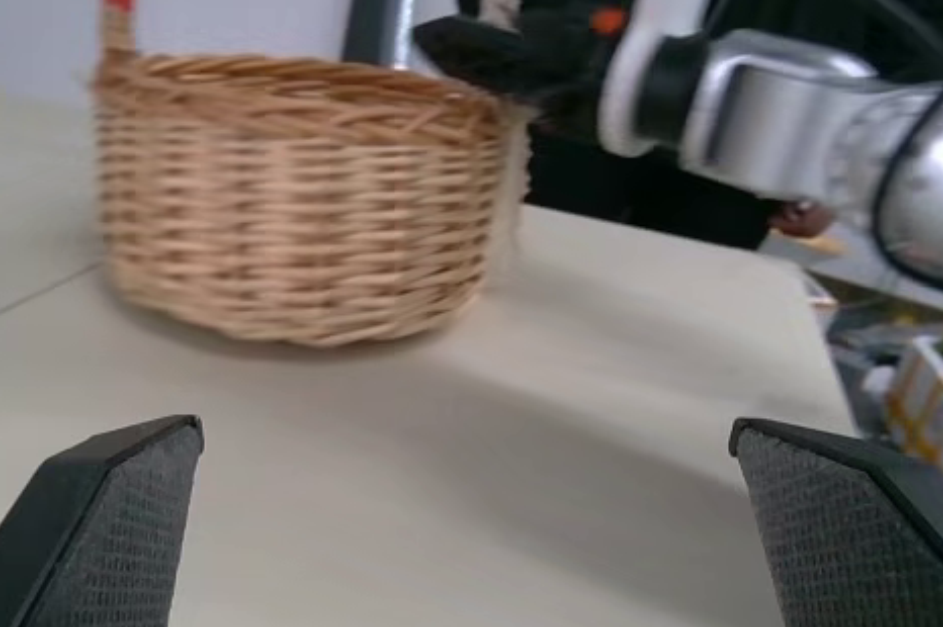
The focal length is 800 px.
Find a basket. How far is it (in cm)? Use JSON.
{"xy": [292, 201], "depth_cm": 31.6}
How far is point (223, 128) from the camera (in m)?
0.31
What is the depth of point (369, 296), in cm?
34.5
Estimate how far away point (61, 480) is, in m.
0.07
